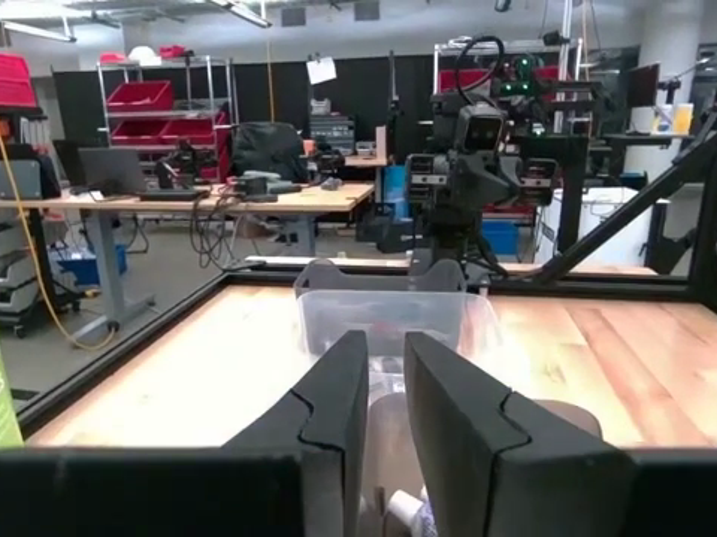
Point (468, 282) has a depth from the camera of 0.75 m.
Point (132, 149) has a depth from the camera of 2.41 m.
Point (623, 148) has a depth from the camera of 3.92 m.
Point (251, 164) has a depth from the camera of 2.55 m.
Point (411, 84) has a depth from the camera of 4.77 m.
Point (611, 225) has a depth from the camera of 0.70 m.
